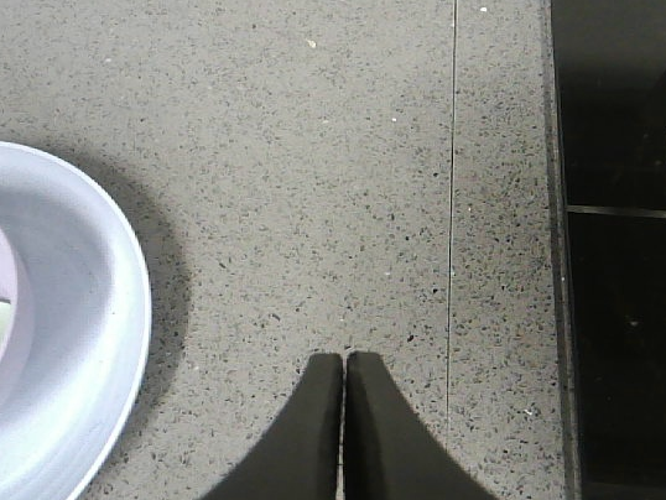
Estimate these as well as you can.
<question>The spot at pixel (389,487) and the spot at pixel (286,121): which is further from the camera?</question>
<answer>The spot at pixel (286,121).</answer>
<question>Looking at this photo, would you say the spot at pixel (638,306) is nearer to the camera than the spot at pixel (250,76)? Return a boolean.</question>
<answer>True</answer>
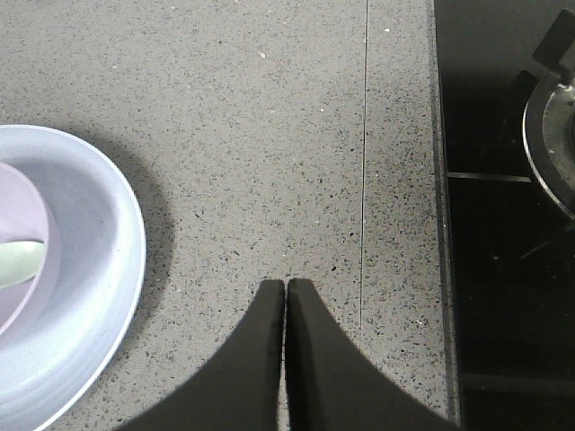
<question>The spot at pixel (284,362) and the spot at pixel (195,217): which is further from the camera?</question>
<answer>The spot at pixel (195,217).</answer>
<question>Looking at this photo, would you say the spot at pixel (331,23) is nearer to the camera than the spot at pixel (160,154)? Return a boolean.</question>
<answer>False</answer>
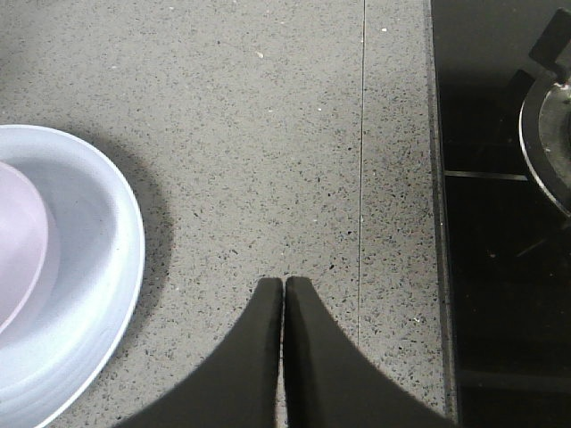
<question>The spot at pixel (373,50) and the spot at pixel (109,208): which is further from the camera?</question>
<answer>The spot at pixel (373,50).</answer>
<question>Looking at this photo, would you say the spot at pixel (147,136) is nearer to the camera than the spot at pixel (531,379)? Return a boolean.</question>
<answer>False</answer>
